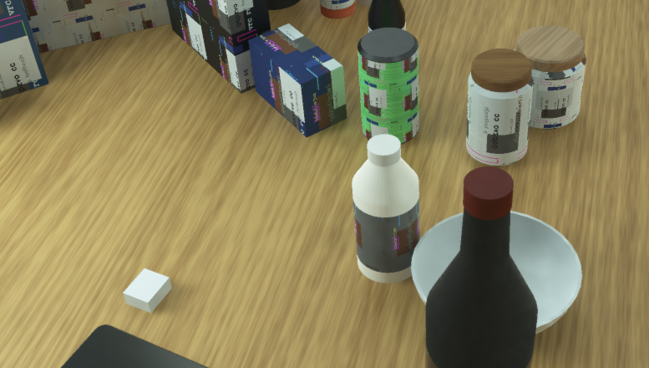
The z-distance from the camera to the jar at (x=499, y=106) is 97cm.
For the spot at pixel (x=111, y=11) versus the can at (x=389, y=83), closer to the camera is the can at (x=389, y=83).
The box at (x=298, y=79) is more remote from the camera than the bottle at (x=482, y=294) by 45cm.
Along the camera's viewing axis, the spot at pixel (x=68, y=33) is 126cm out.
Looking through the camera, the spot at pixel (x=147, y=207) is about 102cm away.
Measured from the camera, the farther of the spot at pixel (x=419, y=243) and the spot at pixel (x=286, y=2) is the spot at pixel (x=286, y=2).
